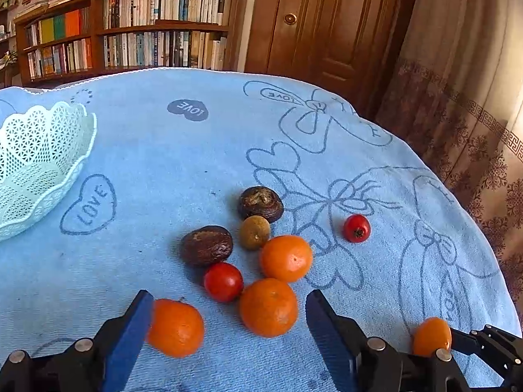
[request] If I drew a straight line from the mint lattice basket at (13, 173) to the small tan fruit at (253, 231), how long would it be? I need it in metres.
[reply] 0.31 m.
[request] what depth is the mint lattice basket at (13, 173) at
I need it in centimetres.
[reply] 23 cm.
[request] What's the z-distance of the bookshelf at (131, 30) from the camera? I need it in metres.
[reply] 0.98 m.
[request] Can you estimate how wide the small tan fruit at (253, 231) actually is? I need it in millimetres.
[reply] 25 mm.
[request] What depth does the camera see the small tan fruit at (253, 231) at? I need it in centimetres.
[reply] 20 cm.
